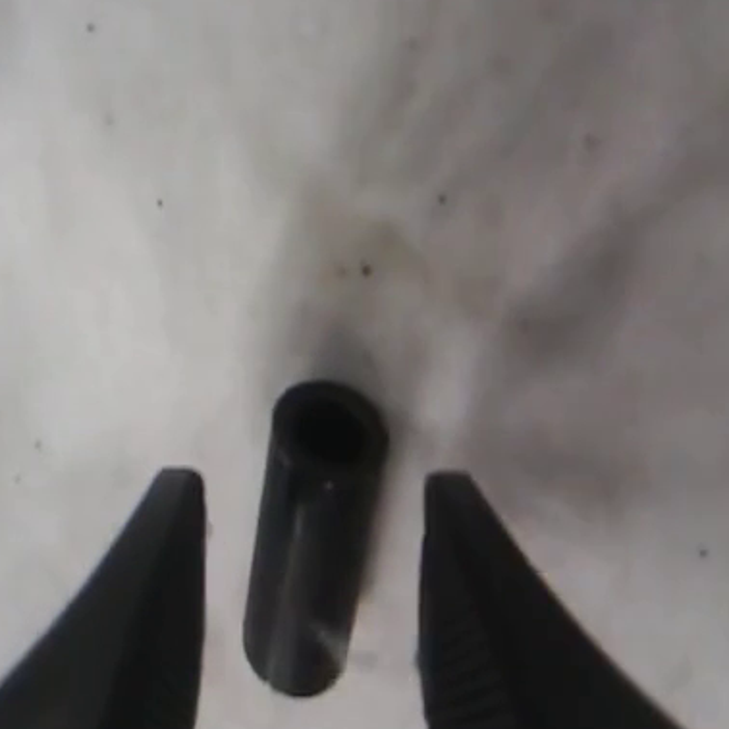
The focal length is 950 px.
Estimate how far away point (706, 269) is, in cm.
11.0
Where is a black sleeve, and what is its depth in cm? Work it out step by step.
Pixel: (313, 539)
Edges: (258, 531), (366, 547)
Apparent span = √((366 - 258)² + (547 - 531)²) = 109 px
Actual span ≈ 1.6 cm
Depth = focal length × actual span / apparent span = 950 × 1.6 / 109 = 13.9 cm
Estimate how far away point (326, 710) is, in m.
0.169
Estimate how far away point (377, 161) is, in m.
0.121
